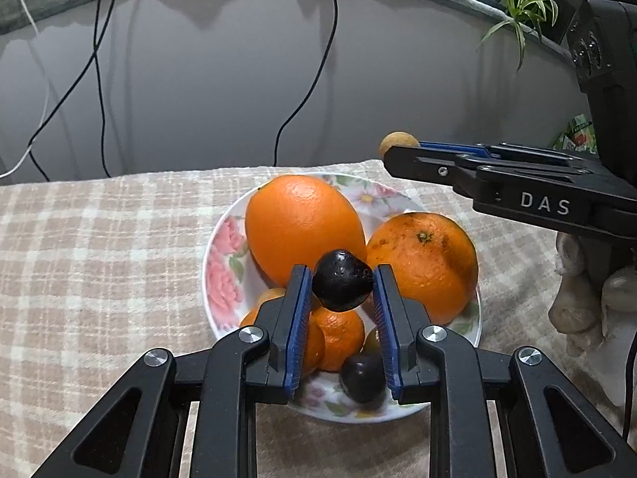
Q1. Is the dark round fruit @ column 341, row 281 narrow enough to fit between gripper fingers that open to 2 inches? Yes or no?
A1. Yes

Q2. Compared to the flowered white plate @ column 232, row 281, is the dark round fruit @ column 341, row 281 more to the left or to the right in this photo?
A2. Right

